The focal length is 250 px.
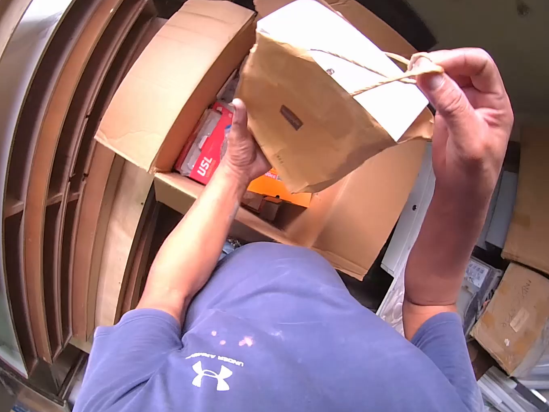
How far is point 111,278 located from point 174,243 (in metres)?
0.63

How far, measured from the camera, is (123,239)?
0.74 metres

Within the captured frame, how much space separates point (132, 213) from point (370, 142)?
0.78m

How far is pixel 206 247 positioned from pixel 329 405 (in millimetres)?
284

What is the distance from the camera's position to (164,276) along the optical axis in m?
0.33

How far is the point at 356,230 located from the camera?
1.893ft

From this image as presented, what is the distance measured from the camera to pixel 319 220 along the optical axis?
1.942 ft

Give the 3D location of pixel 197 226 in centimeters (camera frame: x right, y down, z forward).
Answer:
(-11.6, 3.1, 36.2)

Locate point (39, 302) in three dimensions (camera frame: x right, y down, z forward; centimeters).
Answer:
(-62.8, 25.7, 39.7)

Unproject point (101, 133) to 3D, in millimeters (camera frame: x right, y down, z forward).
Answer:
(-385, -167, 442)

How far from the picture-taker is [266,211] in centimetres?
80.7

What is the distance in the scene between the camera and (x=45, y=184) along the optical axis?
37.7 cm

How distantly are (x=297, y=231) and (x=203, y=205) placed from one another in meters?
0.32

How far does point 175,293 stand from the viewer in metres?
0.32

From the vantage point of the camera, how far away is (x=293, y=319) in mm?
283

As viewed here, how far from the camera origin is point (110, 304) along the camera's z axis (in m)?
0.74

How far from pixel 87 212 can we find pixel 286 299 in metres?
0.67
